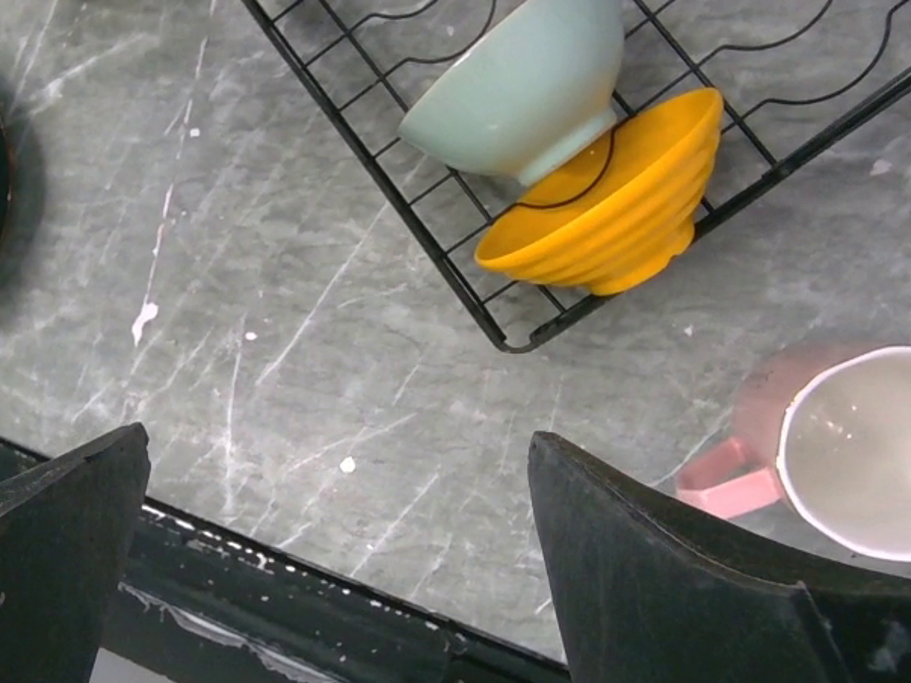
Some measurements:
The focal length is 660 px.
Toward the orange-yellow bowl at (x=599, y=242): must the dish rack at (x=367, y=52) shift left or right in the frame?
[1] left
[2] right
[2] right
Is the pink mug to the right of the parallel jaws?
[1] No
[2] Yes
[2] Yes
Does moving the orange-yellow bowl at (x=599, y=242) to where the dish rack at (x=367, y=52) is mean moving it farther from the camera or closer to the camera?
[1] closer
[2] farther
[2] farther
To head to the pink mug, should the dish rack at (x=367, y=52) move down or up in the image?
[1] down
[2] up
[1] down
